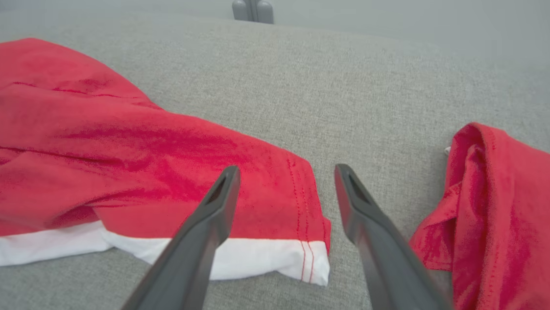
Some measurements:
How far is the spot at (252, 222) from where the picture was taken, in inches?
around 5.7 in
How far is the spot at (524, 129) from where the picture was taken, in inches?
around 8.0 in
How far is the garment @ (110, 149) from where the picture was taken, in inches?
around 6.6 in
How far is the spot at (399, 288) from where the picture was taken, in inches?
around 2.4 in
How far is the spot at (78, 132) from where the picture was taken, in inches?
around 6.5 in
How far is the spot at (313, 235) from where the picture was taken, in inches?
around 5.9 in
